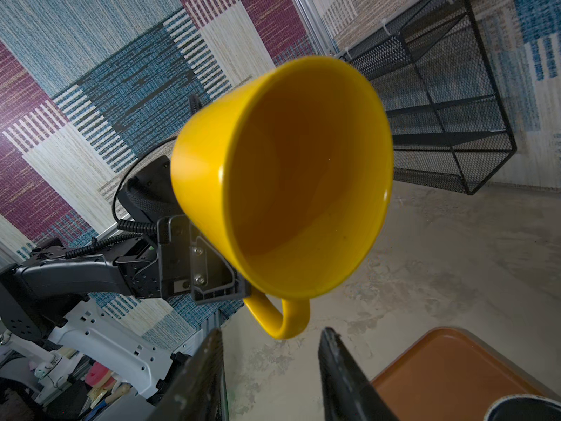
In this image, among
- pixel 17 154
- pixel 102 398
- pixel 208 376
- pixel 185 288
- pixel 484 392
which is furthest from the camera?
pixel 102 398

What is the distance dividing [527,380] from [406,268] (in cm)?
22.5

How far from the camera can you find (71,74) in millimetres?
558

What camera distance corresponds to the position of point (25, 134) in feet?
1.82

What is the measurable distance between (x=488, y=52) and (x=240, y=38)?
563 mm

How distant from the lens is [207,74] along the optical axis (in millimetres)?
648

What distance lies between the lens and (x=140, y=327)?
2.421 ft

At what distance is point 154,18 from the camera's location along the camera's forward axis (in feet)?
1.92

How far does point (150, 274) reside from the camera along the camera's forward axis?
26.0 centimetres

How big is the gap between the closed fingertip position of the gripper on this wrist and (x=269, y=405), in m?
0.46

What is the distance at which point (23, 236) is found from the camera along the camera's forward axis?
596 mm

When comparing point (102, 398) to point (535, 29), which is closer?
point (535, 29)

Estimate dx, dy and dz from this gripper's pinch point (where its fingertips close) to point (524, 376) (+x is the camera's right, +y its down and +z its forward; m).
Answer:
(0.292, 0.133, 0.198)

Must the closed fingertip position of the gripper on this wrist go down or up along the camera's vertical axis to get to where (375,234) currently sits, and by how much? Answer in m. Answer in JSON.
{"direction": "up", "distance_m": 0.041}

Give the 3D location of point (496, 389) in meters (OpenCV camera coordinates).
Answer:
(0.257, 0.200, 0.295)

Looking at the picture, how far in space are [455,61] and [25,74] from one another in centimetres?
94.7

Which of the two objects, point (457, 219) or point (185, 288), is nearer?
point (185, 288)

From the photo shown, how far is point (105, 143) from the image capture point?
1.996 ft

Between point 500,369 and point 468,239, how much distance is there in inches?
8.97

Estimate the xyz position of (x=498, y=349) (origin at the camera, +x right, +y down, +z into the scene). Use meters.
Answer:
(0.286, 0.171, 0.325)

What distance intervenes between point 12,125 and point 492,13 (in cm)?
100.3

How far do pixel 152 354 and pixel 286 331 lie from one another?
0.46 m

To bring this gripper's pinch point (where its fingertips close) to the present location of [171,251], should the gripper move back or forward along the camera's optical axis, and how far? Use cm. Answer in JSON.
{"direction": "forward", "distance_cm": 8.3}

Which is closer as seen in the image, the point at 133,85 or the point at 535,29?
the point at 535,29

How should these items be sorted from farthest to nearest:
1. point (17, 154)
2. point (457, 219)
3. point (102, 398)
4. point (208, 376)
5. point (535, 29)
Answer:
point (102, 398), point (17, 154), point (457, 219), point (535, 29), point (208, 376)

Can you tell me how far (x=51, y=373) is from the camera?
1.01 meters

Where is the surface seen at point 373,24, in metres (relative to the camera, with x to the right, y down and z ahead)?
(0.213, -0.402, 0.549)
